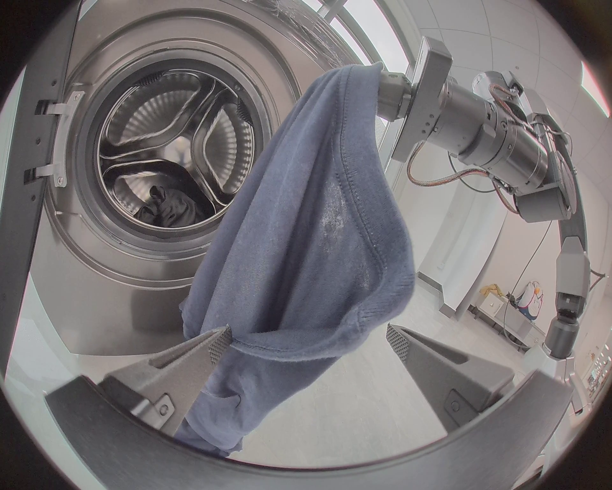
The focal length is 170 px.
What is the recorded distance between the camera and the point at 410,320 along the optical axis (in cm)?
93.8

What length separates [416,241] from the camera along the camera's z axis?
201.4 cm

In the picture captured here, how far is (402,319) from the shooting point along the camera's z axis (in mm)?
920

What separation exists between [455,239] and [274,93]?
8.362 ft

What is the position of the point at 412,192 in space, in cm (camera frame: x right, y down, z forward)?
(148.1, -71.5, 199.9)

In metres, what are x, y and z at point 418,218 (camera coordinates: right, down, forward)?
(1.544, -0.352, 1.971)

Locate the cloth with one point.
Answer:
(306, 223)

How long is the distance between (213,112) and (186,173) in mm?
199

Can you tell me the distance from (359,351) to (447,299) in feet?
4.696

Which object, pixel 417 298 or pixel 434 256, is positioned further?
pixel 434 256

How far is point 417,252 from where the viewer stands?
6.589 ft

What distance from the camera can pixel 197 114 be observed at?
0.336m

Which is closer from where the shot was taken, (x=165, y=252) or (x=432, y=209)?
(x=165, y=252)

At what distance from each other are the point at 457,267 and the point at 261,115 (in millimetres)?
2503

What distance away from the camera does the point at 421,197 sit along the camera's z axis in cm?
192.5

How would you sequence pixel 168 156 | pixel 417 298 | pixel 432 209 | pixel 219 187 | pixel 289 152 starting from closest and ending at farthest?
pixel 289 152
pixel 168 156
pixel 219 187
pixel 417 298
pixel 432 209

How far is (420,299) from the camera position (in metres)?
1.377

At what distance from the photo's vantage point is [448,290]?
58.94 inches
